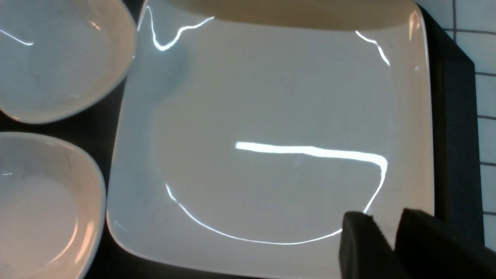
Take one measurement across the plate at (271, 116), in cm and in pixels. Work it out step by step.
True size ≈ 24.8 cm
Edge pixels: (116, 139), (432, 139)
Size in pixels = 432 − 116 = 316 px
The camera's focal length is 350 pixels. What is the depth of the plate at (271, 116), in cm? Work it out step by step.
Depth = focal length × true size / size in pixels = 350 × 24.8 / 316 = 27.5 cm
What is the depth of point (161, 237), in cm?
26.7
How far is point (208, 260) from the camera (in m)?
0.262
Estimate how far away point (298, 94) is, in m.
0.296
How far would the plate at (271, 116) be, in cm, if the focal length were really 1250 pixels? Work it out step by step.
Depth = focal length × true size / size in pixels = 1250 × 24.8 / 316 = 98.1 cm
